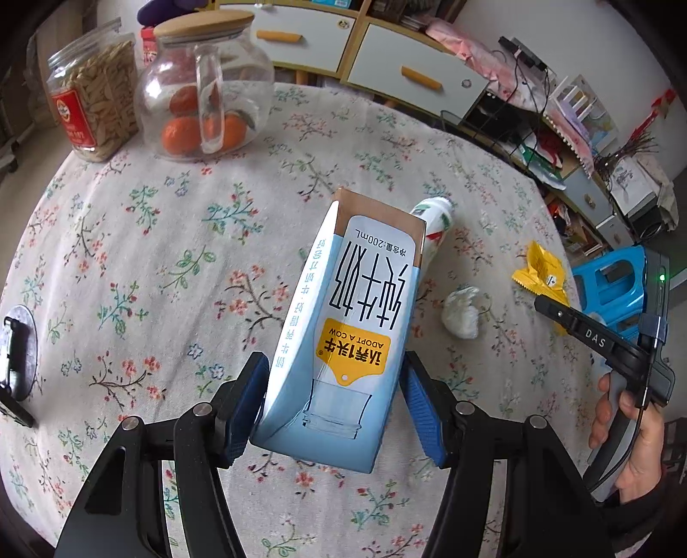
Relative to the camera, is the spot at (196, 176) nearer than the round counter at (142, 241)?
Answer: no
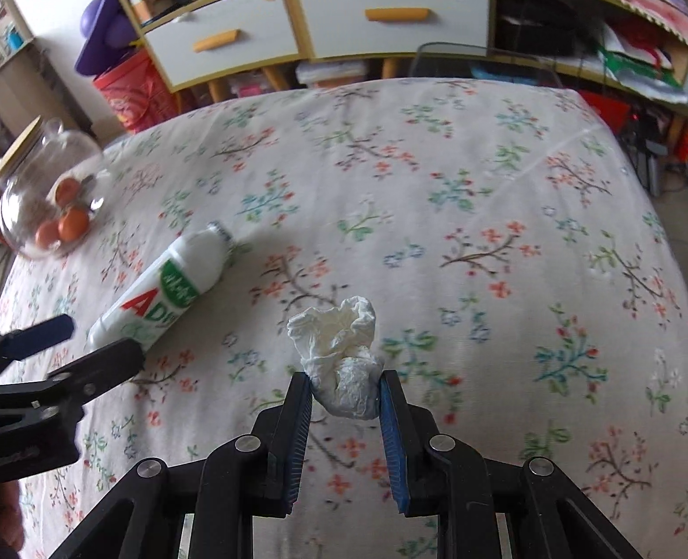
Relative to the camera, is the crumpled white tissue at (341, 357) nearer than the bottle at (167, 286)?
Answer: yes
